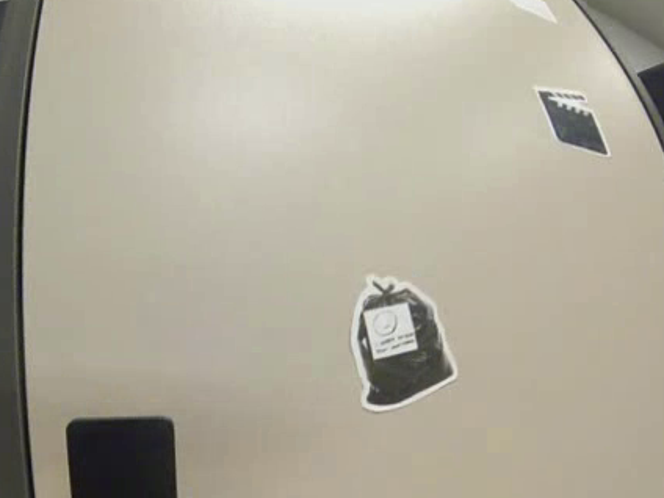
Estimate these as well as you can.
how far away is the surface at (334, 426) from the camera in this shot
[A] 10 inches
[B] 4 inches
[C] 6 inches
[D] 15 inches
Answer: C
how far away is the surface at (605, 379) from the camera in this shot
[A] 8 inches
[B] 16 inches
Answer: A
how far away is the surface at (215, 414) from the camera in this shot
[A] 11 inches
[B] 6 inches
Answer: B
how far away is the tall beige shoe cabinet door at pixel (351, 271) from the camera in this shot
[A] 2 inches
[B] 3 inches
[C] 7 inches
Answer: C
how far away is the surface at (481, 433) from the camera in this shot
[A] 4 inches
[B] 3 inches
[C] 2 inches
[D] 7 inches
Answer: D
